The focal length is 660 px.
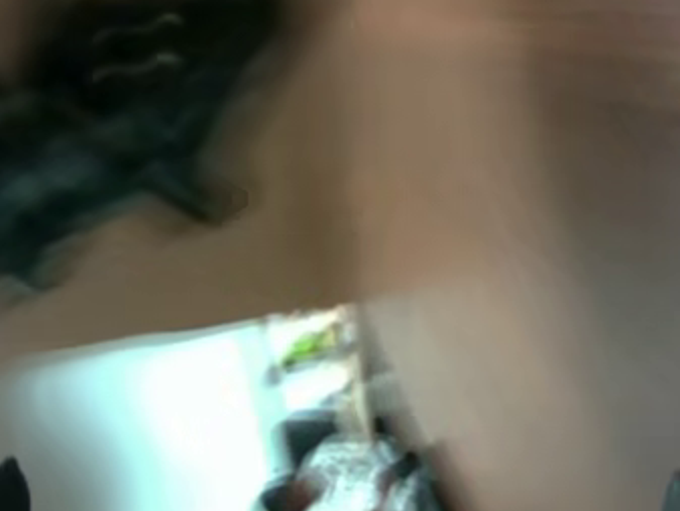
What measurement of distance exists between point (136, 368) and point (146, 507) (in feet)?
2.08

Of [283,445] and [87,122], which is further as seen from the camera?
[283,445]

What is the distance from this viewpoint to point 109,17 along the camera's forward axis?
23.4cm

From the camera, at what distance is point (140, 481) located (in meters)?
2.73

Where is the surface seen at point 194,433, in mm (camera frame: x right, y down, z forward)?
(-600, 735, 2700)

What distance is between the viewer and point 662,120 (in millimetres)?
182

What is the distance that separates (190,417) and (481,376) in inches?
96.60

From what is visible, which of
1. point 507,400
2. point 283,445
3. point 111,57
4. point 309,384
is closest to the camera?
point 111,57

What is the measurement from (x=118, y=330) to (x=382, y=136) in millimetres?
557

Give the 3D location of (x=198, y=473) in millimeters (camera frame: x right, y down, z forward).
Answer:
(-594, 918, 2744)

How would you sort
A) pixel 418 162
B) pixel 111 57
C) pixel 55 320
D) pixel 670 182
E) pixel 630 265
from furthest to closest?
pixel 55 320 → pixel 418 162 → pixel 111 57 → pixel 630 265 → pixel 670 182

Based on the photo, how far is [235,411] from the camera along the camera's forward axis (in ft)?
8.83

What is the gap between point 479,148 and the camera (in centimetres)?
33.3

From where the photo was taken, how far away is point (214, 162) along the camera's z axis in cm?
24.4

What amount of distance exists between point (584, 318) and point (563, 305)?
1.7cm

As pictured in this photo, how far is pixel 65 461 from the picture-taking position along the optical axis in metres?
2.69

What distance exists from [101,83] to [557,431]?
24.2 centimetres

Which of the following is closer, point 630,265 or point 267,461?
point 630,265

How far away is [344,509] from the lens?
261.1 cm

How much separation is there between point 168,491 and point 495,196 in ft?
9.04

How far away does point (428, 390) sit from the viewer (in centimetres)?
58.4

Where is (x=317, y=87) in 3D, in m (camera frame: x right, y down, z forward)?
(-0.028, -0.213, 0.835)

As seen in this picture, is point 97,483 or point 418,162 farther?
point 97,483
